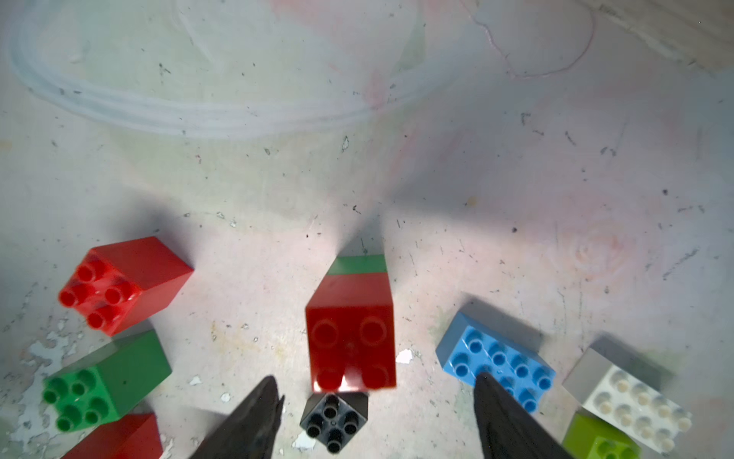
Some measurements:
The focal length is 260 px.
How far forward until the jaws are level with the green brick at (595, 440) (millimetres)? 34 mm
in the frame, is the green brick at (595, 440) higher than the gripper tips no
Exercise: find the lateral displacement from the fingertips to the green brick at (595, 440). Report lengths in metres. 0.146 m right
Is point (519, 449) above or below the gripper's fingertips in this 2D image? below
